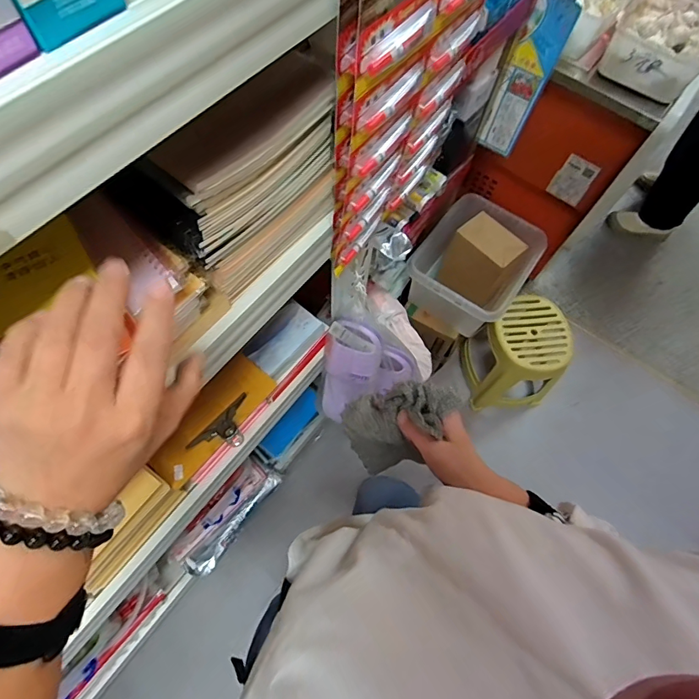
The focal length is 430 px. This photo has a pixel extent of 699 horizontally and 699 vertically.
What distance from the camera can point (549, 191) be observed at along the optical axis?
132.1 centimetres

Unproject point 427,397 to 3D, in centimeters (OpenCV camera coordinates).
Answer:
(7.6, 4.6, 42.1)

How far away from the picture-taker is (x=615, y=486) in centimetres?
163.2

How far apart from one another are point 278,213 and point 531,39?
2.534 feet

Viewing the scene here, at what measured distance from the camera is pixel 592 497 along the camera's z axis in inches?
64.45

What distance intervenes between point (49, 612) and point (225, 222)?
310 millimetres

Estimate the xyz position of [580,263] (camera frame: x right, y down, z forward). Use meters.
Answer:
(1.033, -0.383, 1.932)

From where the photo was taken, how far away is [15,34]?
0.642 ft

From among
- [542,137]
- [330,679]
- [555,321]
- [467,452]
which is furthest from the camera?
[555,321]

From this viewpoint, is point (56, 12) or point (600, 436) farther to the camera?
point (600, 436)

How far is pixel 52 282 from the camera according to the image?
13.01 inches

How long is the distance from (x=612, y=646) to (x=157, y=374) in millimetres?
251

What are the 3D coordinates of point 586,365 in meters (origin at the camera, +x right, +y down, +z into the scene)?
(0.889, 0.059, 1.617)

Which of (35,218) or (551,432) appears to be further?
(551,432)

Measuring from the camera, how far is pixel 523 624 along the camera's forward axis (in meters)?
0.220

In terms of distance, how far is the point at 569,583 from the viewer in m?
0.241

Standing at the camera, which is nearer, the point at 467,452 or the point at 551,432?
the point at 467,452

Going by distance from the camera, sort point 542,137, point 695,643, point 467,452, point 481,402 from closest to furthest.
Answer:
point 695,643, point 467,452, point 542,137, point 481,402

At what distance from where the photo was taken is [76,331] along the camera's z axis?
202 mm

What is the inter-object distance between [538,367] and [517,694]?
1.200 meters

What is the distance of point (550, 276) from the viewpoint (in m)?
1.815

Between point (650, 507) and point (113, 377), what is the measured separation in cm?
193.3

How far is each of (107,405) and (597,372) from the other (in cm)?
175.8
